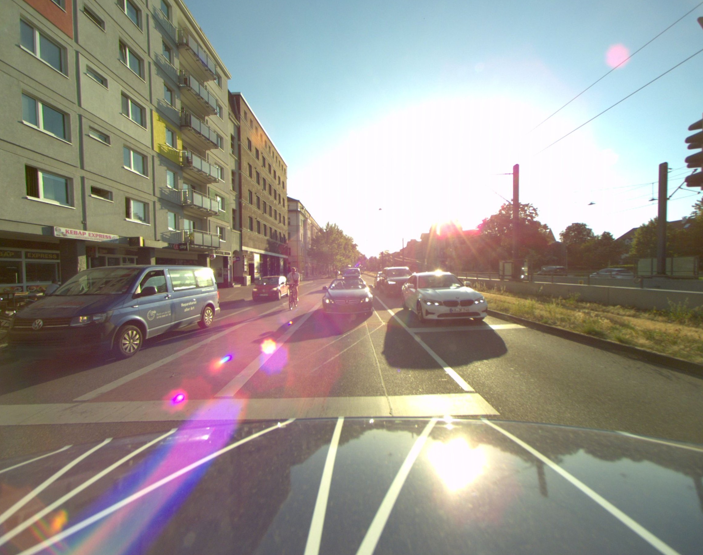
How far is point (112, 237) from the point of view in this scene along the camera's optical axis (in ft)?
44.9

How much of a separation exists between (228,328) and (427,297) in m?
6.35

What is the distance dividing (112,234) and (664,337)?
67.7 ft

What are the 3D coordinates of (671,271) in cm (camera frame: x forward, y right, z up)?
(1585, 1737, 31)

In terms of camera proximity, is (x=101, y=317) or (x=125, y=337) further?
(x=125, y=337)

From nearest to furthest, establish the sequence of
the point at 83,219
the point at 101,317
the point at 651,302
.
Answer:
the point at 101,317, the point at 651,302, the point at 83,219

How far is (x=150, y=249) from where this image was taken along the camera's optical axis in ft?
54.0

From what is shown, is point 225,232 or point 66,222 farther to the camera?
point 225,232

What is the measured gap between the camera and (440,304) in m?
7.64

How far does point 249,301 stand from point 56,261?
10396 mm

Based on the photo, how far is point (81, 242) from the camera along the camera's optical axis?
12.3 metres

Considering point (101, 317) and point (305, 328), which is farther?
point (305, 328)

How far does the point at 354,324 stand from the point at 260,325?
122 inches

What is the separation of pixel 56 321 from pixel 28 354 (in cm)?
64

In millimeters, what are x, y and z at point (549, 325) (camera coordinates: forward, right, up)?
(7155, 4925, -1209)

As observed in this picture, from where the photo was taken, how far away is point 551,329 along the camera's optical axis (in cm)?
684

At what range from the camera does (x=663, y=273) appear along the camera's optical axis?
636 inches

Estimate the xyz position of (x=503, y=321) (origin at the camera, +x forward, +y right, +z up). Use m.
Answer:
(8.33, 4.42, -1.28)

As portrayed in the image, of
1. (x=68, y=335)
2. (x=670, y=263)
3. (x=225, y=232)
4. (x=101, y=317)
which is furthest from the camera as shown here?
(x=225, y=232)

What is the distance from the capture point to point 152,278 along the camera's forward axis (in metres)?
6.81

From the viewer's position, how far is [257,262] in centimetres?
3371

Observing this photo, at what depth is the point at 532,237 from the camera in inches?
2948

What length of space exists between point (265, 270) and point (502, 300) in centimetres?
3182
